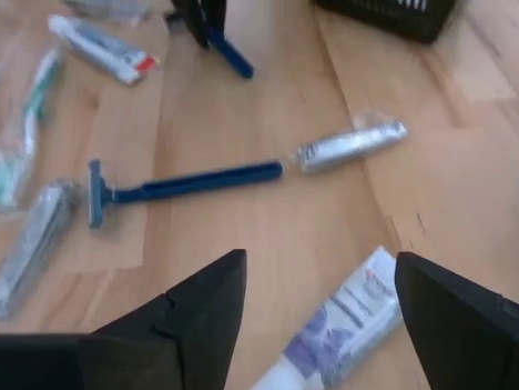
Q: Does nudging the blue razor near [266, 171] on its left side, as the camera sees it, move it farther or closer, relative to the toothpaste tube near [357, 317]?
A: closer
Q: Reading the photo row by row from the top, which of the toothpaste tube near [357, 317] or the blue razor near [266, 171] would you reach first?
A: the blue razor
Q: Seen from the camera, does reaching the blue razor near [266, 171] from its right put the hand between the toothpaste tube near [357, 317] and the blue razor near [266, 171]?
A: yes
